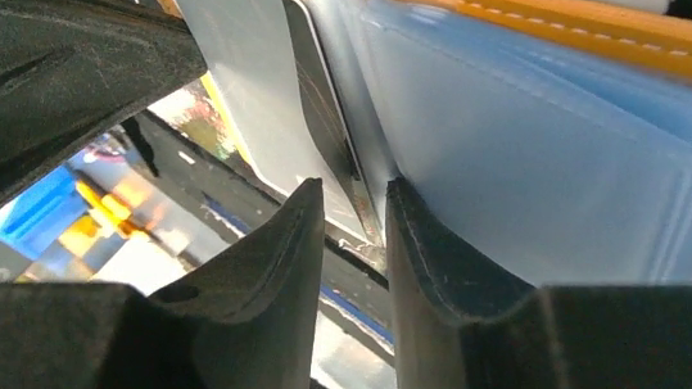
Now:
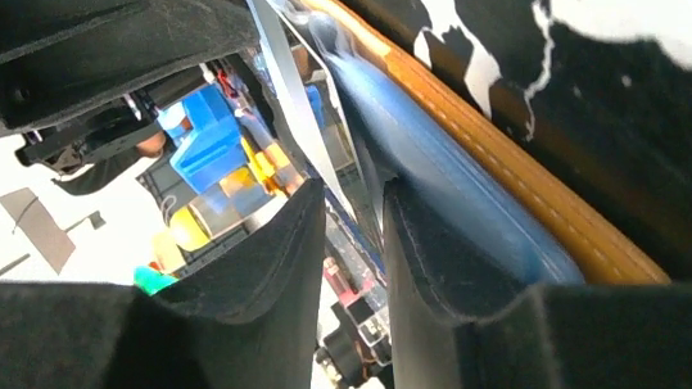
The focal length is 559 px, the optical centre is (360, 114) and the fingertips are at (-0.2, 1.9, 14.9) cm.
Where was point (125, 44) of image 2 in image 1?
[49, 104]
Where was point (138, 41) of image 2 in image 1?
[65, 98]
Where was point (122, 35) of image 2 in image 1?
[44, 94]
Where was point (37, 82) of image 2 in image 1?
out of view
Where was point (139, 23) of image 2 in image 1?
[63, 76]
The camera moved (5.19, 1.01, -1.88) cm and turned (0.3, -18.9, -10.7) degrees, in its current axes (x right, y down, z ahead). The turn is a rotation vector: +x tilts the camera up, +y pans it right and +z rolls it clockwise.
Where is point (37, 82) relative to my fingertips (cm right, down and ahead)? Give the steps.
Match in image 1: out of view, so can't triangulate
Depth by eye ~ 16.8 cm
Right of the camera = (x - centre x) * depth / focal length = (37 - 360) * 16.8 / 559 = -9.7 cm
Down from the camera = (y - centre y) * depth / focal length = (82 - 114) * 16.8 / 559 = -1.0 cm
Offset = (right, down, depth) - fingertips = (-9.7, -1.0, 16.8) - (-0.2, 1.9, 14.9) = (-9.5, -2.9, 1.9) cm
Between the fingers? no
